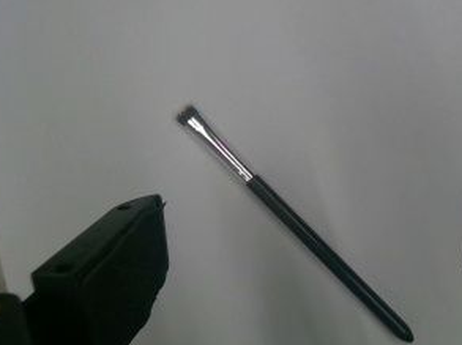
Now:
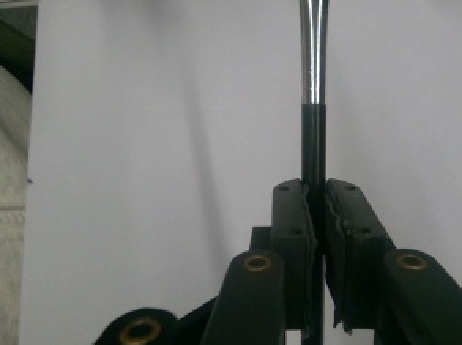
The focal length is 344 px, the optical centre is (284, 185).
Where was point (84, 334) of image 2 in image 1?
hidden
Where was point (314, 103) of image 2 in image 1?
moved
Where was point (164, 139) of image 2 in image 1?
[112, 41]
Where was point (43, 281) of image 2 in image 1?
[14, 212]
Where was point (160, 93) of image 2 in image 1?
out of view
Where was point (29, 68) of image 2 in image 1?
out of view
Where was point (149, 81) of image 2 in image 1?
out of view
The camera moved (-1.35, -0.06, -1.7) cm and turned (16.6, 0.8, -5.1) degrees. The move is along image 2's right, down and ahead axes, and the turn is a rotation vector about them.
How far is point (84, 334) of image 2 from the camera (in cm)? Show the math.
In image 1: hidden, so can't triangulate
Depth by eye ≈ 15.9 cm
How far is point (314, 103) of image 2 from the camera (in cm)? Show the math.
In image 1: it moved, so can't triangulate
Depth by eye ≈ 8.4 cm
